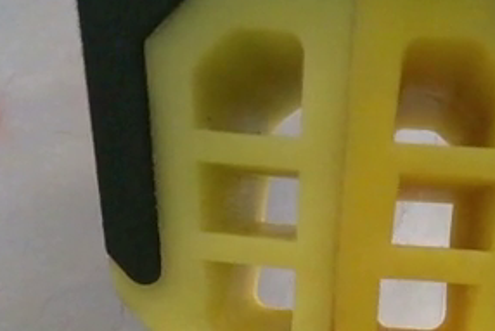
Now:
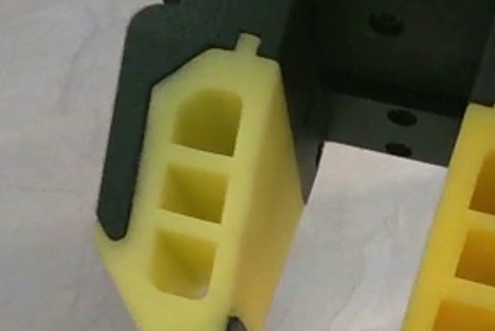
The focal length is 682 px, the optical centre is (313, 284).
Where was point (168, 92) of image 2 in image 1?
moved
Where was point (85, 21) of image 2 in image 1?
out of view
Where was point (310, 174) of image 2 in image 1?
moved
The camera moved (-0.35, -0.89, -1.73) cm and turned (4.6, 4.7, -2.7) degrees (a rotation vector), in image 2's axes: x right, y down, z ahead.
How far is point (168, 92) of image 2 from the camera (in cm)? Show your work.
Same point in image 1: it moved, so can't triangulate
Depth by eye: about 10.9 cm
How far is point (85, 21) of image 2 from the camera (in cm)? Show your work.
Same point in image 1: out of view, so can't triangulate
Depth by eye: about 58.1 cm
